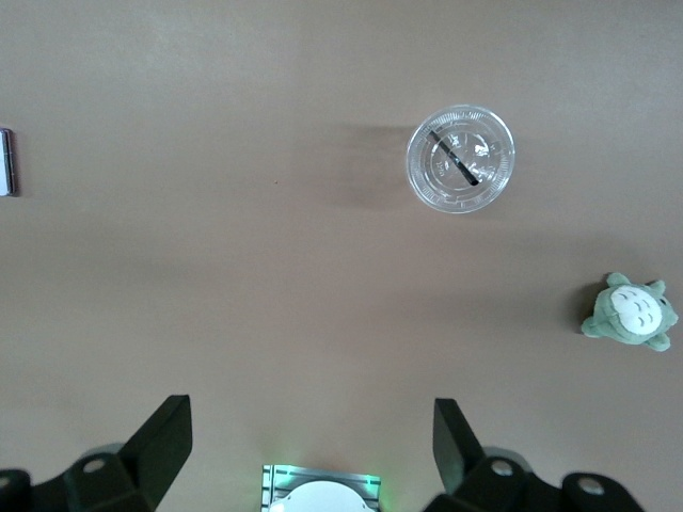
<question>Checking: how far is the phone near <5, 161> from the spot at pixel <116, 22>, in centimeters?</question>
<answer>23.2</answer>
<question>Checking: how far is the spot at pixel <549, 306> from the spot at pixel <561, 250>, in centimeters?</question>
<answer>8.2</answer>
<question>Checking: how far is the spot at pixel <587, 202> from the spot at pixel <362, 171>, in centimeters?</question>
<answer>28.9</answer>
<question>Checking: how far is the spot at pixel <280, 166> from the spot at pixel <477, 388>, in centimeters?</question>
<answer>42.9</answer>
<question>What distance is the phone near <5, 161> from the camera at, in centimeters?</question>
<answer>52.7</answer>
